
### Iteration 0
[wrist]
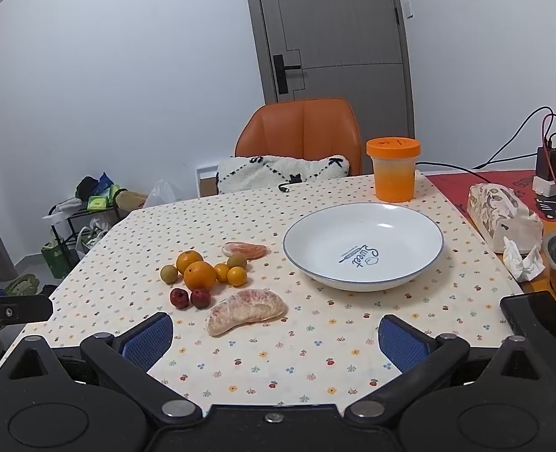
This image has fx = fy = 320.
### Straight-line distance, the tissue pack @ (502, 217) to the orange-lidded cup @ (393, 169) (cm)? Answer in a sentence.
The orange-lidded cup @ (393, 169) lies at a distance from the tissue pack @ (502, 217) of about 23.0 cm.


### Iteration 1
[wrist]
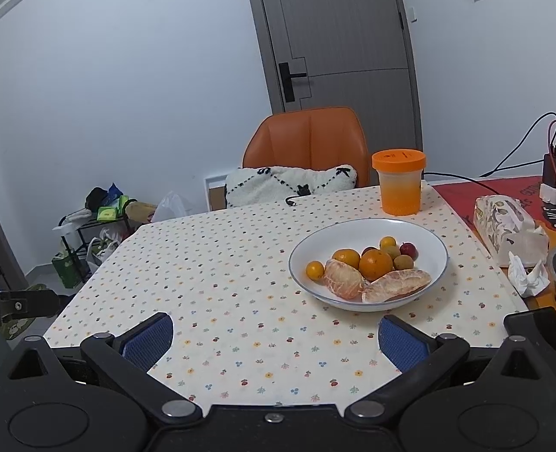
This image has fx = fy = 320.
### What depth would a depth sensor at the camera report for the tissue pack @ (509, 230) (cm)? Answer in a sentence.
The estimated depth of the tissue pack @ (509, 230) from the camera is 35.0 cm.

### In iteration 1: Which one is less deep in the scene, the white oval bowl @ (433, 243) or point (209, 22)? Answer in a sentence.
Comparing the white oval bowl @ (433, 243) and point (209, 22), the smaller distance from the camera belongs to the white oval bowl @ (433, 243).

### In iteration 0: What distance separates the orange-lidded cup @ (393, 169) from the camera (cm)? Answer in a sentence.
Looking through the camera, the orange-lidded cup @ (393, 169) is about 54.4 cm away.

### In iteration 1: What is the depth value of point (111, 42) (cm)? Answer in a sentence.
Relative to the camera, point (111, 42) sits at a depth of 162.2 cm.

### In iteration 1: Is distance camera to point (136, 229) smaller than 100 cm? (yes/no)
No.

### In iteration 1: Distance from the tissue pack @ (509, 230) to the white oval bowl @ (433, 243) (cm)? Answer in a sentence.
A string stretched from the white oval bowl @ (433, 243) to the tissue pack @ (509, 230) would measure 11.2 cm.

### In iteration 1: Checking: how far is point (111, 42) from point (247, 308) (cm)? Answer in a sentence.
Measured point to point, point (111, 42) and point (247, 308) are 205.3 cm apart.

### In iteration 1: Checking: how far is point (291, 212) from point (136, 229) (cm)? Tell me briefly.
The distance from point (291, 212) to point (136, 229) is 164.6 cm.

